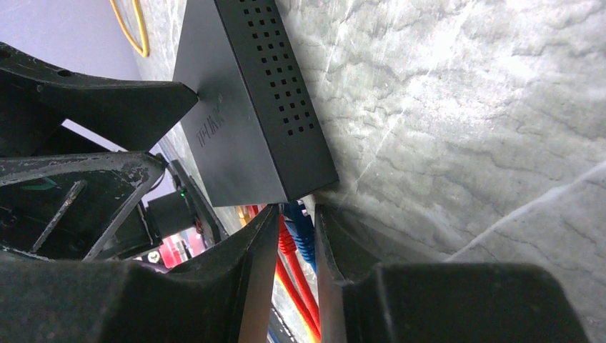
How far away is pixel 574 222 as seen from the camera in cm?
6.2

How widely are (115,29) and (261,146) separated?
599 mm

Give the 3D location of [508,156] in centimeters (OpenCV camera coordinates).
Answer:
(4.5, -0.3, 6.9)

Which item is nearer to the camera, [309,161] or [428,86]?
[428,86]

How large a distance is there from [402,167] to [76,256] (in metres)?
0.17

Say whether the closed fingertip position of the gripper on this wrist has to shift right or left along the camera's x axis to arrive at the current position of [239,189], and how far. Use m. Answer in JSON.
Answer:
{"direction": "left", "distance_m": 0.033}

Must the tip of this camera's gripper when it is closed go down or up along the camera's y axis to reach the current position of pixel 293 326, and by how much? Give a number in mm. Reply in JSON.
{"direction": "down", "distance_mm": 119}

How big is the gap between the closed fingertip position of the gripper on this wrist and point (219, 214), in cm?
26.9

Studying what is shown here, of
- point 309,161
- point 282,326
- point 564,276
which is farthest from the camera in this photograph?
point 282,326

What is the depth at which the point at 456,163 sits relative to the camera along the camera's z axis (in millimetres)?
81

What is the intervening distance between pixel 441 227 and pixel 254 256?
0.181ft

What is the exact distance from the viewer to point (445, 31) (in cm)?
7.1

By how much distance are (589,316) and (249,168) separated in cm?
12.2

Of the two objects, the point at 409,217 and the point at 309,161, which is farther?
the point at 309,161

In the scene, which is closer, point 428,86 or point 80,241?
point 428,86

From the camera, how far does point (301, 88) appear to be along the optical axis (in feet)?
0.41

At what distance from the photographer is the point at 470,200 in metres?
0.08

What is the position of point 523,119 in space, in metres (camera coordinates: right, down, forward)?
(0.045, -0.011, 0.064)

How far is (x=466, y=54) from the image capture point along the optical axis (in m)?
0.07

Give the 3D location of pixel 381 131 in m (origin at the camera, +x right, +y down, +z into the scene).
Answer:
(0.023, -0.012, 0.100)

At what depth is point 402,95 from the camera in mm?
88

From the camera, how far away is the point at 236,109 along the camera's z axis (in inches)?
5.30

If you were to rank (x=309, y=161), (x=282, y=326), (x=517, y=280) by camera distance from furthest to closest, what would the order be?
(x=282, y=326), (x=309, y=161), (x=517, y=280)

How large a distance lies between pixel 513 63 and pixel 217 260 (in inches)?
3.15

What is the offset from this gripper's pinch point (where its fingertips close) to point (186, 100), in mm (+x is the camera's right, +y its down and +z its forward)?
(-67, -60, 34)

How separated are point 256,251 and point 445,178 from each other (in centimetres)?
5.6

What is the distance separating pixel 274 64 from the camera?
0.12m
